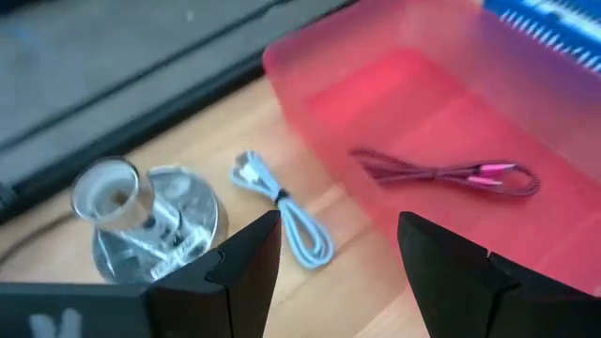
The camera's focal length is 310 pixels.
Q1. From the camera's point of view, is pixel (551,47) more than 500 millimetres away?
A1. no

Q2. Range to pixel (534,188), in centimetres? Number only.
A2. 24.3

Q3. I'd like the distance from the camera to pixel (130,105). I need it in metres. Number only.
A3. 0.303

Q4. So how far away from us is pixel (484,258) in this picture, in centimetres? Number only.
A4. 6.8

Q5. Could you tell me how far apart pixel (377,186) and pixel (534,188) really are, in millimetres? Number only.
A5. 125

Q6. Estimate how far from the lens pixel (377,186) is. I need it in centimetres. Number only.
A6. 25.2

